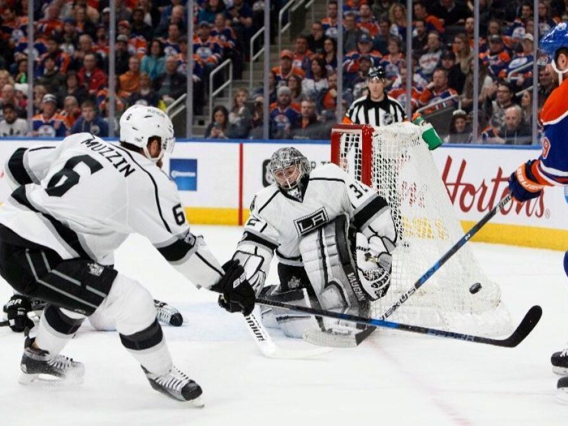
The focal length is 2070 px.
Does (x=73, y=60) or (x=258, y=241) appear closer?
(x=258, y=241)

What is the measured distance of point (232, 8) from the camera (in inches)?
721

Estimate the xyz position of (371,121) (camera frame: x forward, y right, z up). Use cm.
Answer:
(1326, 56, 59)

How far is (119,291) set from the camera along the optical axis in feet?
20.6

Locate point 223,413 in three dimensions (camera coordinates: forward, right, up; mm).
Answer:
(6421, -186, -622)

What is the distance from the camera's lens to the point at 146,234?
20.4 ft

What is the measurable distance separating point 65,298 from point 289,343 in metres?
2.32

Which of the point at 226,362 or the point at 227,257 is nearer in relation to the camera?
the point at 226,362

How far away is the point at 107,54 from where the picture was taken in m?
18.0

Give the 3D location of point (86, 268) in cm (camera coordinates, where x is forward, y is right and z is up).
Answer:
(634, -60, -17)

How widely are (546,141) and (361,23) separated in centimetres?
1041

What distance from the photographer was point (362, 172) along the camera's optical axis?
9.88 m

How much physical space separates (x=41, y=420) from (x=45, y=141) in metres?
11.5

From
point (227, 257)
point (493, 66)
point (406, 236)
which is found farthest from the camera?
point (493, 66)

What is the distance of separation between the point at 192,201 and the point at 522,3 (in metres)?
3.33

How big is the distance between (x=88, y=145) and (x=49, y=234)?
313 millimetres

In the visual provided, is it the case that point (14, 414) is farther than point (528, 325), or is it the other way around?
point (528, 325)

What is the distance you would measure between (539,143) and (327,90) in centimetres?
252

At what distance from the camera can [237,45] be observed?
17.9 metres

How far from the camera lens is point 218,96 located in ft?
57.8

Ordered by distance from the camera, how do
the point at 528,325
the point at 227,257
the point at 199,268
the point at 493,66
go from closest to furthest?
the point at 199,268 < the point at 528,325 < the point at 227,257 < the point at 493,66

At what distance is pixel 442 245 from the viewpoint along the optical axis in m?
9.65

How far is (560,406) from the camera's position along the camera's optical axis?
657 centimetres
